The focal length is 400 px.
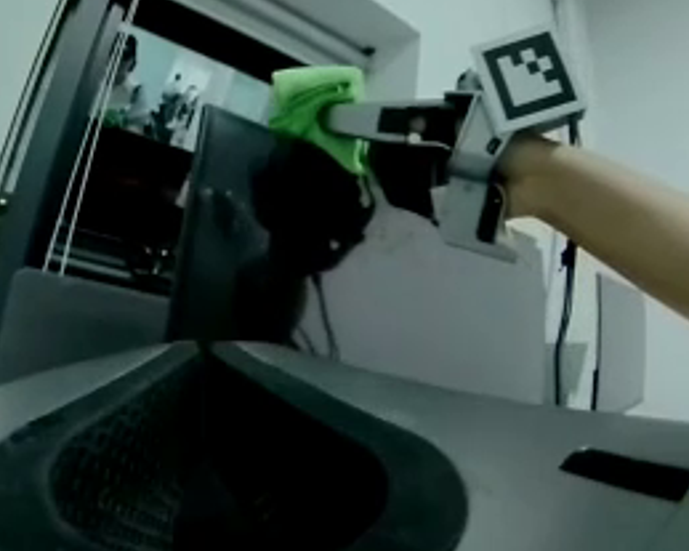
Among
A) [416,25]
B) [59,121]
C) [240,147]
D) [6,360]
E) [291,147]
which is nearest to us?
[240,147]

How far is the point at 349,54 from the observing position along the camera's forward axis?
1080 mm

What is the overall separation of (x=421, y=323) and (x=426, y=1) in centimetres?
102.8

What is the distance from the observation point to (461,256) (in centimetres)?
49.3

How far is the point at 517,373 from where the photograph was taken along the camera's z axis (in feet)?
1.97

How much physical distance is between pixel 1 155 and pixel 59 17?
31.4 cm

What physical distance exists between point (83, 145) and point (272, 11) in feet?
1.97

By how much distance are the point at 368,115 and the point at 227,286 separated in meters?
0.17

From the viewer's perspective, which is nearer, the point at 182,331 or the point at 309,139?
the point at 182,331

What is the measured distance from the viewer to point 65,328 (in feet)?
1.55

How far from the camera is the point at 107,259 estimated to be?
0.81m

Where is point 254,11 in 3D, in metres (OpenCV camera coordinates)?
(-0.192, -0.656, 0.854)

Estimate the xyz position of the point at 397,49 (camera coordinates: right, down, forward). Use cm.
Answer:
(18.6, -61.8, 106.0)

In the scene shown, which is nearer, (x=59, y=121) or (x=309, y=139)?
(x=309, y=139)

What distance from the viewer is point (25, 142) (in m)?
0.59

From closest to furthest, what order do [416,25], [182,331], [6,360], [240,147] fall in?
1. [182,331]
2. [240,147]
3. [6,360]
4. [416,25]

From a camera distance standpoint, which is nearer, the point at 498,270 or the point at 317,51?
the point at 498,270

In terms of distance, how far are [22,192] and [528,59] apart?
833 millimetres

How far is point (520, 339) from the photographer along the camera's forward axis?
1.993 feet

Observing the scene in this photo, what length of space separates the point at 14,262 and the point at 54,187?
17.6 cm

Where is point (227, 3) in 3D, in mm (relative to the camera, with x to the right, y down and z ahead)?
(-252, -659, 807)

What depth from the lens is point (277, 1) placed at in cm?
87.2

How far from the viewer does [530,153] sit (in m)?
0.28
